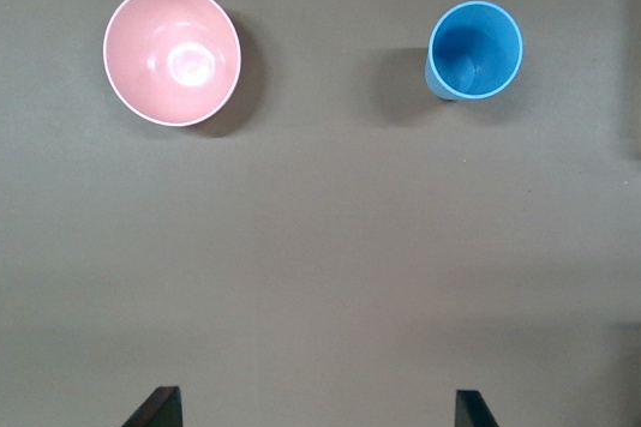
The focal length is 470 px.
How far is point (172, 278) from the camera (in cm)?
53.9
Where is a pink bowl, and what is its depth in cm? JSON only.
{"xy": [171, 48], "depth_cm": 49.1}
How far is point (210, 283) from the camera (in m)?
0.539
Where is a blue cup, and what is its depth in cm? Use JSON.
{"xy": [477, 46], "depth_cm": 47.1}
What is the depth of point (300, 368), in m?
0.555
